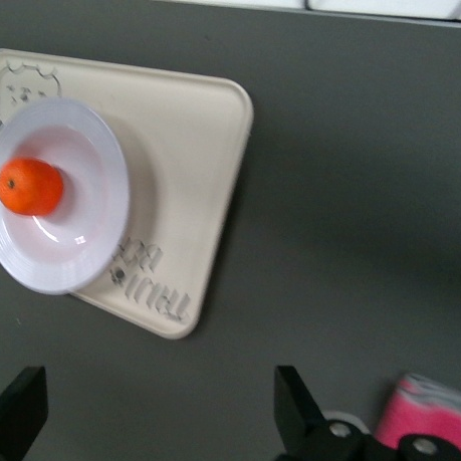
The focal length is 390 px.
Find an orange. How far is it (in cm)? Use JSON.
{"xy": [30, 187], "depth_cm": 43.1}
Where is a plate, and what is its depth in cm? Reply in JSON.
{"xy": [86, 231], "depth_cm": 46.7}
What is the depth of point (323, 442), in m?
0.099
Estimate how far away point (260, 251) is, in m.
0.380
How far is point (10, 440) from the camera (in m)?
0.120
